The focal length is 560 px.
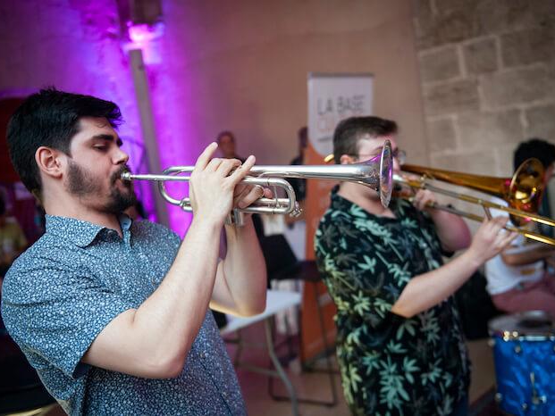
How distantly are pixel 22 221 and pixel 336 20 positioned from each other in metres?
3.46

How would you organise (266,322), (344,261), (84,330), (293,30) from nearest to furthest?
1. (84,330)
2. (344,261)
3. (266,322)
4. (293,30)

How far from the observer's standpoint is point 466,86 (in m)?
4.97

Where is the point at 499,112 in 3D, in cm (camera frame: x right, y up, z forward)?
(192, 83, 484)

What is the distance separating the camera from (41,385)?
1996 mm

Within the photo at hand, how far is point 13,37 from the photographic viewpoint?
14.5 feet

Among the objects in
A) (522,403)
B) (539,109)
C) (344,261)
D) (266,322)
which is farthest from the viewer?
(539,109)

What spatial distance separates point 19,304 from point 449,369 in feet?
5.04

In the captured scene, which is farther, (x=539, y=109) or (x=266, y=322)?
(x=539, y=109)

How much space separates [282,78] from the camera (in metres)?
5.85

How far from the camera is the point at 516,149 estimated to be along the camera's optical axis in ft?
14.9

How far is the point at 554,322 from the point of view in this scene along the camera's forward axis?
3024mm

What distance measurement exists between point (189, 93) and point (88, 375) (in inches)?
196

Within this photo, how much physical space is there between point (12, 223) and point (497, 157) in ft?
13.3

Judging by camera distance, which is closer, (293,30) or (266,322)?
(266,322)

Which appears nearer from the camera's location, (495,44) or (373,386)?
(373,386)

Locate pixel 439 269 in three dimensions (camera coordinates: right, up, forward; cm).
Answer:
(58, -22, 199)

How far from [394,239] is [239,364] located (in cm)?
231

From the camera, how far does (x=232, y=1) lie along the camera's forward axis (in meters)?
5.92

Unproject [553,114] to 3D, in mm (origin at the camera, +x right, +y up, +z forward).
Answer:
(2254, 762, 4552)

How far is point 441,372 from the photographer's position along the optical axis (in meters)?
2.07

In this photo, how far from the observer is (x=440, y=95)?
203 inches

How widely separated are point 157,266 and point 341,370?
1.04 metres
